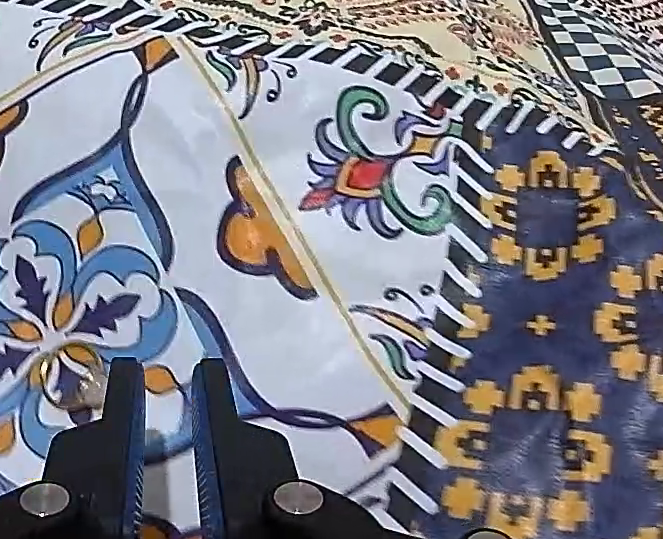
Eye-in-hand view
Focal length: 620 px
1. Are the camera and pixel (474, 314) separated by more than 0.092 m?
Yes
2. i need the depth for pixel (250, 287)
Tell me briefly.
I'd say 0.162 m.
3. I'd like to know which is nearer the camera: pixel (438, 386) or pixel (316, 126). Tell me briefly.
That's pixel (438, 386).
